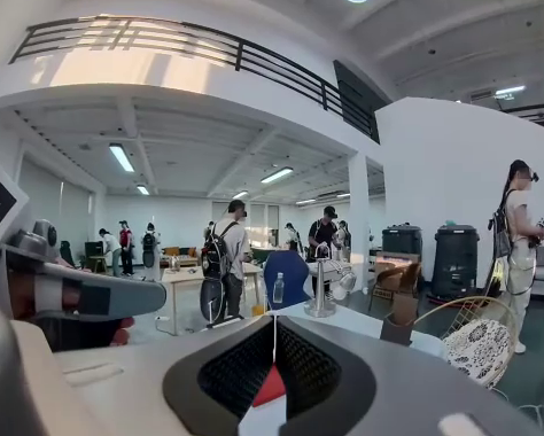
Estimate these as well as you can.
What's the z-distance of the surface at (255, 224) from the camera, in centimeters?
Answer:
Roughly 571.1 cm
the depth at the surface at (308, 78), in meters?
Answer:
Roughly 2.418 m
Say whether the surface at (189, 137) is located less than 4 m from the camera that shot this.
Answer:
Yes
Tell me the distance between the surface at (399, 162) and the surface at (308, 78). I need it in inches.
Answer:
Roughly 86.2 in
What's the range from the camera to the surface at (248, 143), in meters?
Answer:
Roughly 2.980 m
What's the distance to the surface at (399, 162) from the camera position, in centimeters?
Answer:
Roughly 273.8 cm
